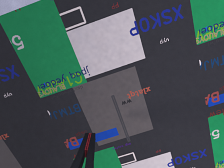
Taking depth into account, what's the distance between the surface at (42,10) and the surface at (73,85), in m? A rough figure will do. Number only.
0.09
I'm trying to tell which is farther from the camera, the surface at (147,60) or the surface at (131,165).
surface at (131,165)
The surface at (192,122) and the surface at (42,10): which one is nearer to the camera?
surface at (42,10)
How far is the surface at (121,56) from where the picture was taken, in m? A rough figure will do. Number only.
0.16
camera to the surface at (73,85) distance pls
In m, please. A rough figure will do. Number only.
0.17
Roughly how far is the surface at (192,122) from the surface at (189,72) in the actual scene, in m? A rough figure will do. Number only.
0.07
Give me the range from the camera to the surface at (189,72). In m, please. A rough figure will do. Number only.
0.17
